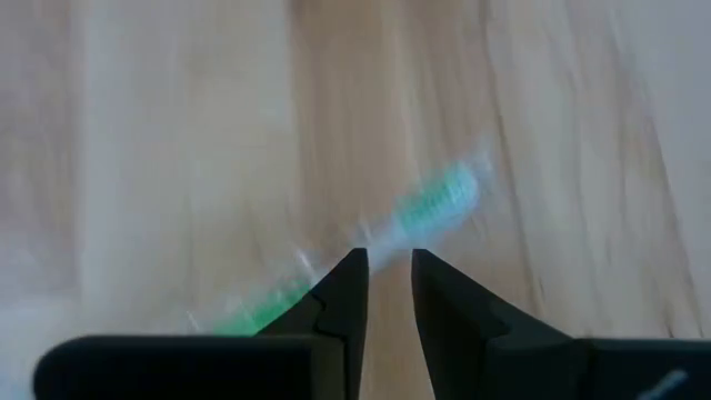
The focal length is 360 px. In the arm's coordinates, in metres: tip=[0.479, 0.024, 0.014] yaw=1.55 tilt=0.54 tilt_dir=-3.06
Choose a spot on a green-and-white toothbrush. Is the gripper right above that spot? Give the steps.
Green-and-white toothbrush: pixel (428, 202)
Going straight down, the gripper lands at: (388, 263)
Error right in the picture ≈ 0.015 m
Error up in the picture ≈ 0.022 m
Picture right, in the arm's axes = (cos(yaw), sin(yaw)) = (cos(1.55), sin(1.55)) = (0.021, 1.000)
Picture up, in the arm's axes = (-sin(yaw), cos(yaw)) = (-1.000, 0.021)
Move = error right × picture right + error up × picture up = 0.015 × (0.021, 1.000) + 0.022 × (-1.000, 0.021) = (-0.022, 0.015) m
Goal = tip + move = (0.479, 0.024) + (-0.022, 0.015) = (0.457, 0.039) m
Length of the move = √((-0.022)² + 0.015²) = 0.027 m
Lined up (within 0.02 m)? 0.027 ≥ 0.02, so no
